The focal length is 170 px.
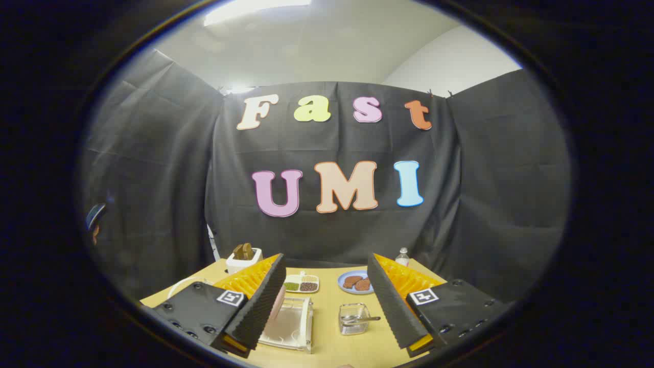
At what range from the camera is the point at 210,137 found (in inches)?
33.68

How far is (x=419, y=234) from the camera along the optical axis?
85.5 centimetres

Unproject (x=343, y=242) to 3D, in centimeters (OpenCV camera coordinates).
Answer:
(7.6, 34.0, 91.4)

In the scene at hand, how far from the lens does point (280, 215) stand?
0.917 meters

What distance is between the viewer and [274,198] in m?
0.924

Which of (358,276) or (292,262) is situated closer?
(358,276)

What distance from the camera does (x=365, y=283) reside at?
1.922 feet

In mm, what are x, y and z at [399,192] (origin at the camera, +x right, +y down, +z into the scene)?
(403, 12, 920)

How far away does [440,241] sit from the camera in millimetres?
830

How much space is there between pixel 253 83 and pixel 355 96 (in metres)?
1.731

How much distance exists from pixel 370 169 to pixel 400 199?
0.265 meters

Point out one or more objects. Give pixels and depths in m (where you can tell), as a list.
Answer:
- white rack (288, 326)
- small clear basket (354, 319)
- white box (243, 259): 0.549 m
- bottle (403, 256): 0.582 m
- pale plate (278, 301)

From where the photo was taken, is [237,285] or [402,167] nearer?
[237,285]

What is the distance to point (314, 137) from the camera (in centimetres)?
96.4

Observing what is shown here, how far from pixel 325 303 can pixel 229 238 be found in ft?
2.374

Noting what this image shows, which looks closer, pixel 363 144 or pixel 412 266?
pixel 412 266

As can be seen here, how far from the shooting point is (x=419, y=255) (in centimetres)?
85.4

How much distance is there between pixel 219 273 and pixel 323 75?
8.767 feet
